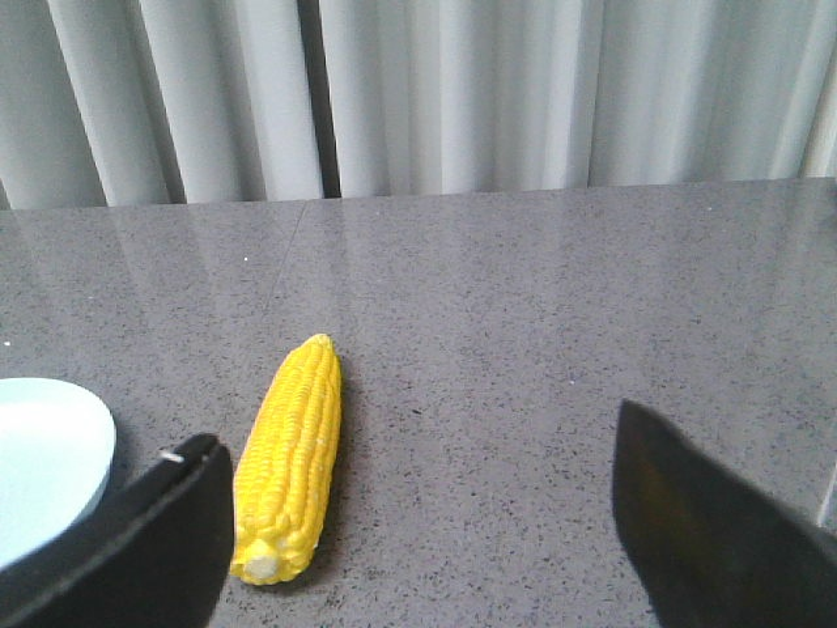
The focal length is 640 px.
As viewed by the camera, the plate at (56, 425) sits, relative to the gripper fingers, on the left.
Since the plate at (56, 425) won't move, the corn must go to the left in the image to meet it.
